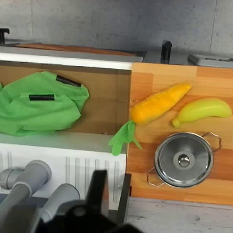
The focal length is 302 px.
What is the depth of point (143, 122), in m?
0.498
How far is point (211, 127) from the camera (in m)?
0.519
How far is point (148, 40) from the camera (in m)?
0.999
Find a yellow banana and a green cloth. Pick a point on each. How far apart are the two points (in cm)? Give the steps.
Yellow banana: at (203, 111), depth ~ 48.9 cm
Green cloth: at (28, 104), depth ~ 59.5 cm
Difference across the image ~ 32.4 cm
Depth difference = 59.5 - 48.9 = 10.6 cm
Straight-line distance = sqrt(difference across the image**2 + depth difference**2) = sqrt(32.4**2 + 10.6**2) = 34.1 cm
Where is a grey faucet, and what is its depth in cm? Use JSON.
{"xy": [38, 172], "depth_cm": 53.4}
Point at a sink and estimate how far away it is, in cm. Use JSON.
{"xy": [107, 101], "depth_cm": 60.9}
